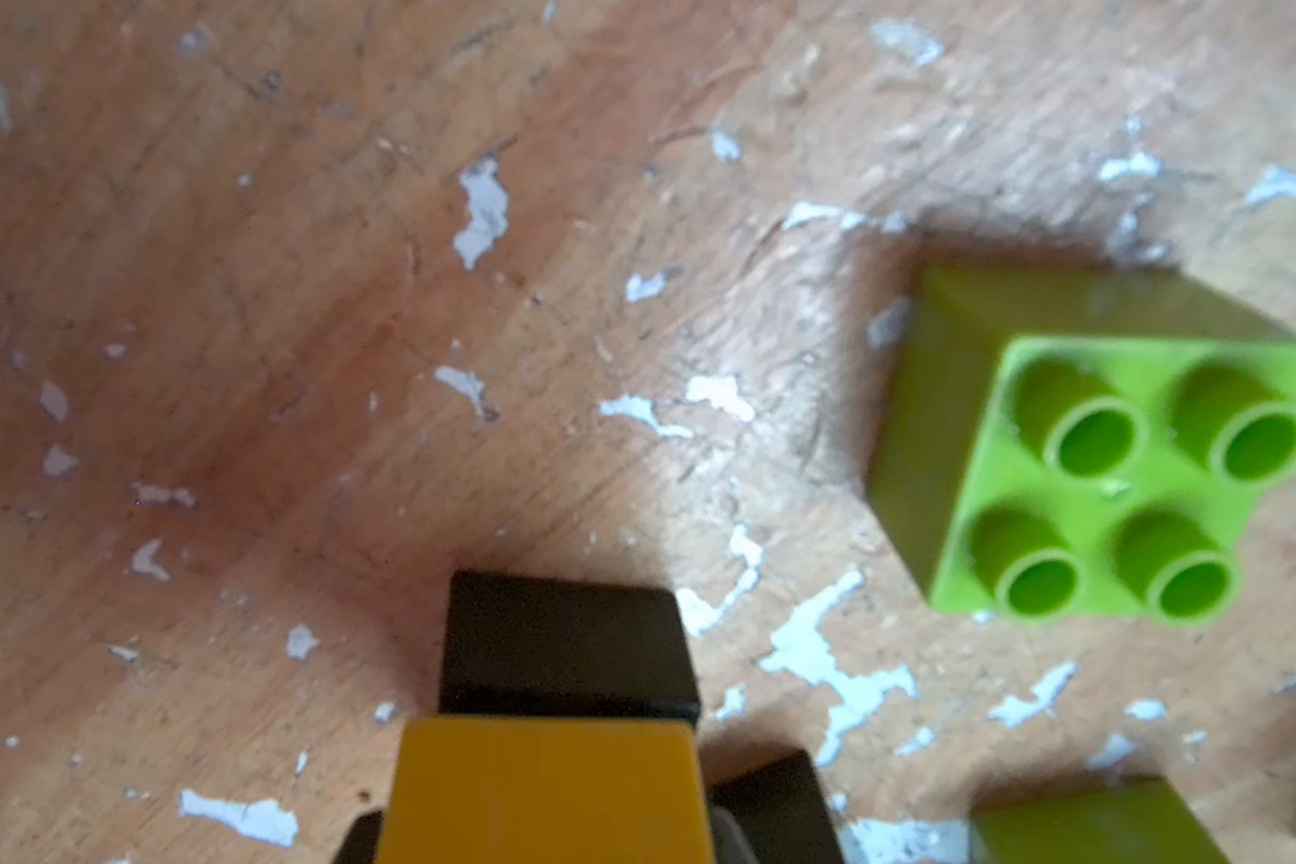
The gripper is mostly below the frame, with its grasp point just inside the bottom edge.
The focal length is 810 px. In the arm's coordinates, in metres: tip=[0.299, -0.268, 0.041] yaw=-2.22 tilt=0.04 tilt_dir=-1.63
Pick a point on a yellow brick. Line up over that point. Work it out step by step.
Yellow brick: pixel (547, 824)
Where the gripper would land: (535, 855)
Offset right in the picture ≈ 0.000 m
Offset up in the picture ≈ 0.019 m
Picture right, in the arm's axes = (cos(yaw), sin(yaw)) = (cos(-2.22), sin(-2.22)) = (-0.605, -0.797)
Picture up, in the arm's axes = (-sin(yaw), cos(yaw)) = (0.797, -0.605)
Move = offset right × picture right + offset up × picture up = 0.000 × (-0.605, -0.797) + 0.019 × (0.797, -0.605) = (0.015, -0.011) m
New position = tip + move = (0.299, -0.268) + (0.015, -0.011) = (0.314, -0.279) m
Length of the move = √(0.015² + (-0.011)²) = 0.019 m
Lined up before the move (within 0.02 m)? 0.019 < 0.02, so yes
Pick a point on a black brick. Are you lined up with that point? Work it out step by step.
Black brick: pixel (561, 649)
Where the gripper would land: (535, 855)
Offset right in the picture ≈ 0.004 m
Offset up in the picture ≈ 0.017 m
Picture right, in the arm's axes = (cos(yaw), sin(yaw)) = (cos(-2.22), sin(-2.22)) = (-0.605, -0.797)
Picture up, in the arm's axes = (-sin(yaw), cos(yaw)) = (0.797, -0.605)
Move = offset right × picture right + offset up × picture up = 0.004 × (-0.605, -0.797) + 0.017 × (0.797, -0.605) = (0.011, -0.013) m
New position = tip + move = (0.299, -0.268) + (0.011, -0.013) = (0.310, -0.281) m
Length of the move = √(0.011² + (-0.013)²) = 0.017 m
Lined up (within 0.02 m)? 0.017 < 0.02, so yes
